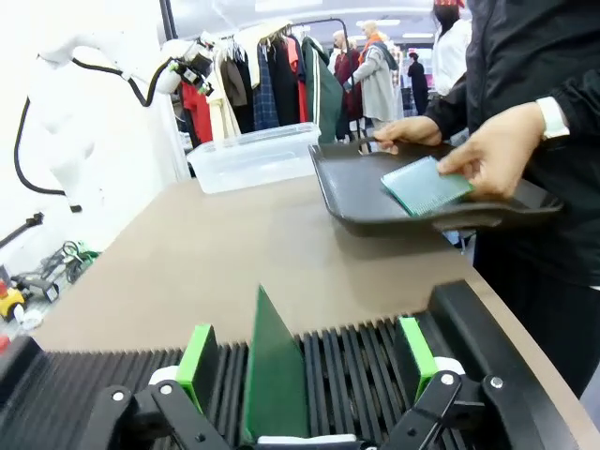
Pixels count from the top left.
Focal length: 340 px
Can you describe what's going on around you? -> A person in dark clothing stands at a brown-topped table, holding a dark tray and some thin greenish pieces. A white robot arm and a clear plastic bin are on the far side, and a thin green panel stands near your gripper. Behind the table there are clothes on a rail and several human figures.
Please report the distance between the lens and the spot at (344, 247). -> 436 mm
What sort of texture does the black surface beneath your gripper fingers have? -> Parallel ridges and grooves
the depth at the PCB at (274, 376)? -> 182 mm
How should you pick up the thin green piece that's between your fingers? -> Close your fingers gently on its two flat faces and lift it straight up, without bending it.
